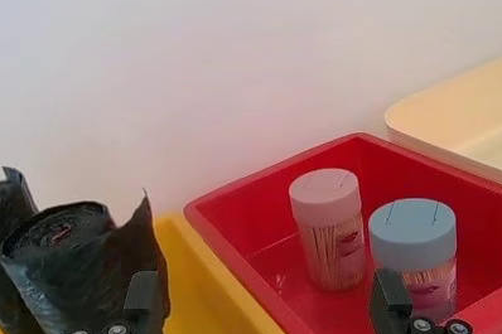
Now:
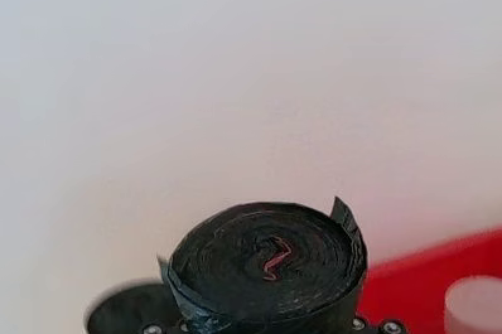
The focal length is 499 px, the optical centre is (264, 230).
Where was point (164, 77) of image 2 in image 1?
[22, 43]
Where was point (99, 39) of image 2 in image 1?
out of view
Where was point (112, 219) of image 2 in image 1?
out of view
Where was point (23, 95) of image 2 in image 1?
out of view
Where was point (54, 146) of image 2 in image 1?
out of view
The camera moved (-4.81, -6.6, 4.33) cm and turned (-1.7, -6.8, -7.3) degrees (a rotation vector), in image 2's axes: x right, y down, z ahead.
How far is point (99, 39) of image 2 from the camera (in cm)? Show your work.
Same point in image 1: out of view, so can't triangulate
Depth ≈ 31.6 cm
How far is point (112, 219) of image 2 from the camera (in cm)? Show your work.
Same point in image 1: out of view, so can't triangulate
Depth ≈ 37.8 cm
